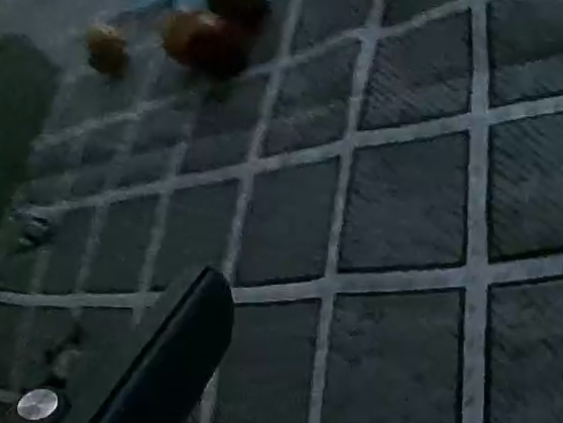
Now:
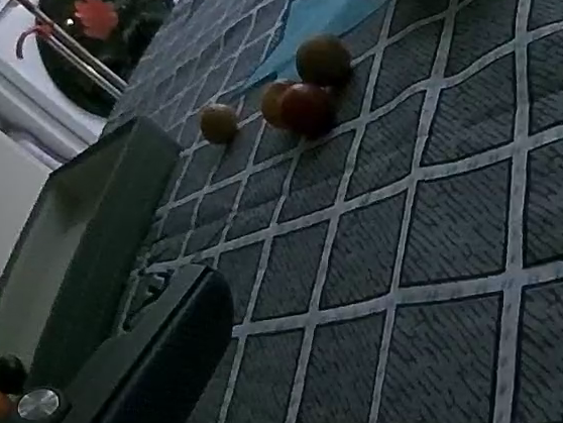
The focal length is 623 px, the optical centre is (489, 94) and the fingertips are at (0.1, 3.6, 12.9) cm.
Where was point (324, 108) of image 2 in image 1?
[236, 47]
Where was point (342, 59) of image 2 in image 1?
out of view
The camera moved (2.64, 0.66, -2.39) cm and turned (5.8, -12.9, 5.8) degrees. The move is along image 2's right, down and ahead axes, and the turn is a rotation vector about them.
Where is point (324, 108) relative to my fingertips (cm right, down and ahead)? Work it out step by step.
Same point in image 1: (236, 47)
Lens distortion: too large to triangulate
Depth ≈ 26.1 cm
Right of the camera ≈ -7.1 cm
Down from the camera ≈ 0.6 cm
From the fingertips = (right, down, depth) − fingertips = (-7.1, 0.6, 26.1) − (0.1, 3.6, 12.9) = (-7.2, -3.0, 13.2) cm
Is that point where the fingertips would close? no
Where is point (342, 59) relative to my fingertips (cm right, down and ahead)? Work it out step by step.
Same point in image 1: out of view, so can't triangulate
Depth ≈ 27.5 cm
Right of the camera = (x − centre x) × depth ÷ focal length = (342 − 489) × 27.5 ÷ 623 = -6.5 cm
Down from the camera = (y − centre y) × depth ÷ focal length = (59 − 94) × 27.5 ÷ 623 = -1.5 cm
From the fingertips = (right, down, depth) − fingertips = (-6.5, -1.5, 27.5) − (0.1, 3.6, 12.9) = (-6.6, -5.1, 14.6) cm
Is that point where the fingertips would close? no
